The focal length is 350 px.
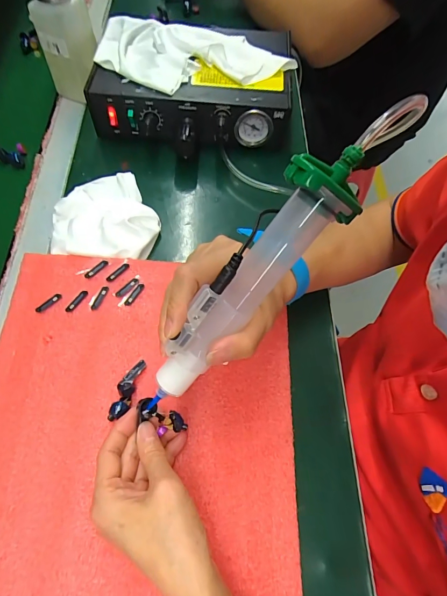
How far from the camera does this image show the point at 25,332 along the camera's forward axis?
30.8 cm

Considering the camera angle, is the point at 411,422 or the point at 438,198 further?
the point at 438,198

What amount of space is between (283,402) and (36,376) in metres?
0.217

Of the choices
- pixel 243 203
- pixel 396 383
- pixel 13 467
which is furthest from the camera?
pixel 243 203

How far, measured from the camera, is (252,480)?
0.868 ft

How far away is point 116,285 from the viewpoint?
0.338 metres

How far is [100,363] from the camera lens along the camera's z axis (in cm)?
30.0

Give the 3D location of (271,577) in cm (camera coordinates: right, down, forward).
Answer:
(3.4, 20.2, 23.4)

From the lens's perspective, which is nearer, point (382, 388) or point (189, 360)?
point (189, 360)

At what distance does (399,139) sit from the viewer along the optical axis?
2.812 ft

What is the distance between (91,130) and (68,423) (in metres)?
0.354

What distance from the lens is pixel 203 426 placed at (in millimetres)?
282

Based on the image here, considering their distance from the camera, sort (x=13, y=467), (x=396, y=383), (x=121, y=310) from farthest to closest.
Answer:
(x=121, y=310) → (x=396, y=383) → (x=13, y=467)

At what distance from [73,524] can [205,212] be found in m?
0.326

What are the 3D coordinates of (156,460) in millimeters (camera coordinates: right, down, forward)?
(-46, 112, 226)

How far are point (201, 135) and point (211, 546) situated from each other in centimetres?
42.5

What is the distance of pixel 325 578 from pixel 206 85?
488 millimetres

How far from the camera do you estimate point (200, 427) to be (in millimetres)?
282

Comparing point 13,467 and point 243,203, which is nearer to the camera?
point 13,467

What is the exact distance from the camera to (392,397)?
0.289 m

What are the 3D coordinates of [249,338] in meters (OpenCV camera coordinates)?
(0.016, 0.026, 0.214)

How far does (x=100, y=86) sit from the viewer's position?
0.393 meters

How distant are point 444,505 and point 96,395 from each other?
0.264 metres
